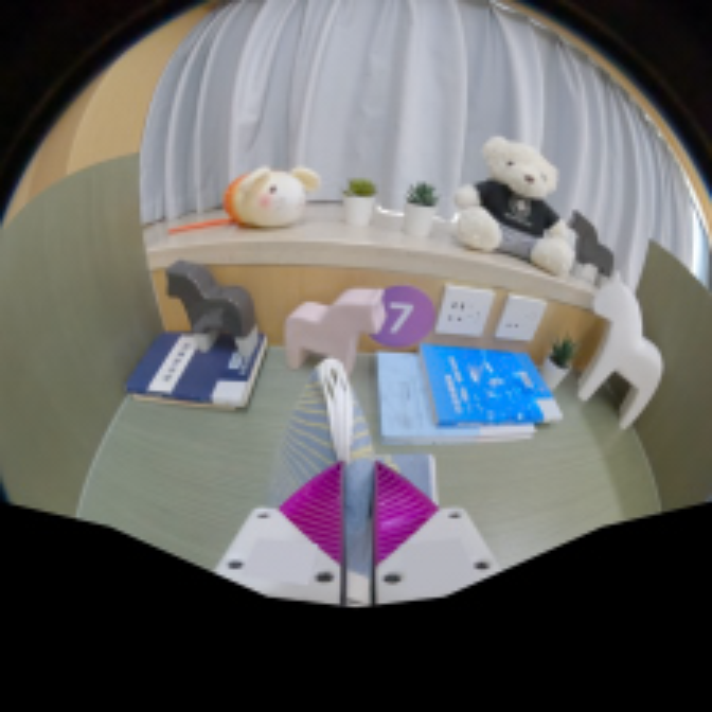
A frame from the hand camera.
- the surface at 564,360 depth value: 43 cm.
- the surface at 370,141/the surface at 122,351 closer to camera: The surface at 122,351.
- dist the surface at 370,141 to the surface at 122,351: 82 cm.
- Euclidean distance the surface at 309,268 to the surface at 338,287: 5 cm.
